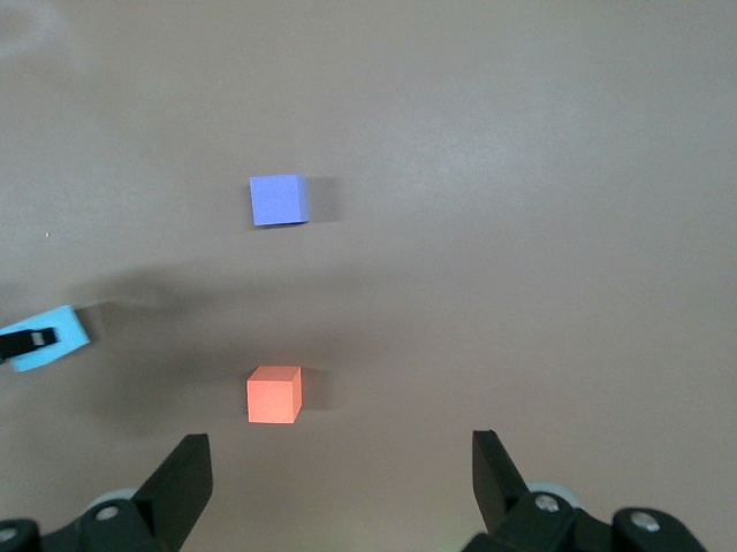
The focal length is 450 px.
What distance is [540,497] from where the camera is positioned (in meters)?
0.10

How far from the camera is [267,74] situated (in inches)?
23.09

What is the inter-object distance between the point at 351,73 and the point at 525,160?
0.842 feet

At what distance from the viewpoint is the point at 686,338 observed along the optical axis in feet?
2.03

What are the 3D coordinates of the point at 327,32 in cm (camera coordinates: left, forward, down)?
(5.7, 57.5, -31.9)

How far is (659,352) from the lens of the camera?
62.3cm

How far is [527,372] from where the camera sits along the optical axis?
636 millimetres

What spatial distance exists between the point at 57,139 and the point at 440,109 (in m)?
0.53

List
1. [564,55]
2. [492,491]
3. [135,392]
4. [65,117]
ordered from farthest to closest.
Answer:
[135,392], [65,117], [564,55], [492,491]

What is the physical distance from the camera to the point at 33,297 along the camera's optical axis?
2.143 ft

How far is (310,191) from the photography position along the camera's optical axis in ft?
2.00

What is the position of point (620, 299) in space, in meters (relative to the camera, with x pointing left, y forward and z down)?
(-0.345, 0.614, 0.030)

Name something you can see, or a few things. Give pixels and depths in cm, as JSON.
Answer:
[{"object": "blue block", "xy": [67, 332], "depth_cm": 60.2}, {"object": "orange block", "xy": [275, 395], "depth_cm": 59.5}]

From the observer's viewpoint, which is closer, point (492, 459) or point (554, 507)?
point (554, 507)

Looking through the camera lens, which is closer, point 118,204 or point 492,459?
point 492,459

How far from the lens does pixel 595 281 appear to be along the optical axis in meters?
0.61

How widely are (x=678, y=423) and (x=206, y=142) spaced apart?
2.556ft

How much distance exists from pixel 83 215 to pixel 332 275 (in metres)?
0.37
